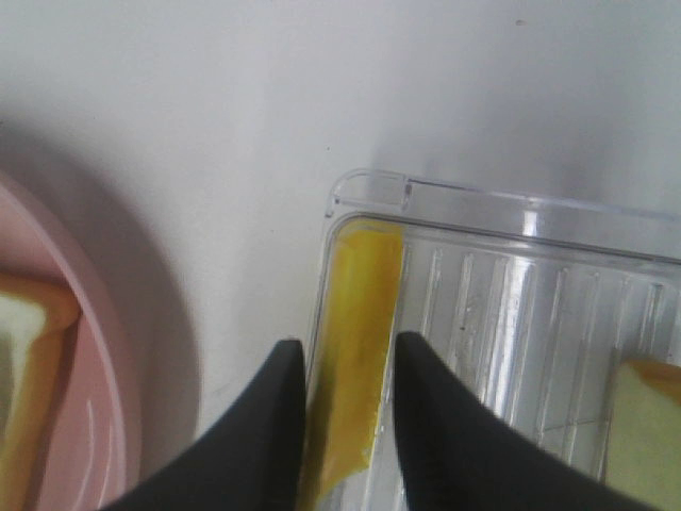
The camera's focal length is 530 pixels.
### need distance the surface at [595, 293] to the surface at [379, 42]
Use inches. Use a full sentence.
The Euclidean distance from the surface at [595, 293] to the surface at [379, 42] measures 4.6 inches.

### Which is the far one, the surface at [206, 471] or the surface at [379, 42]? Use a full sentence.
Measured from the camera, the farther of the surface at [206, 471] and the surface at [379, 42] is the surface at [379, 42].

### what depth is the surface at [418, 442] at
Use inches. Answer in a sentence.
The camera's distance to the surface at [418, 442] comes out to 3.7 inches.

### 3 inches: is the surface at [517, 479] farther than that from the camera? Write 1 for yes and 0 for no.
0

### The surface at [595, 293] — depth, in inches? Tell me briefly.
The depth at the surface at [595, 293] is 7.5 inches.

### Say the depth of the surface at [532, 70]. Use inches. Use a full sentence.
From the lens, the surface at [532, 70] is about 7.4 inches away.

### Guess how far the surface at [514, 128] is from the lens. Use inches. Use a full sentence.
In camera coordinates, the surface at [514, 128] has a depth of 7.4 inches.

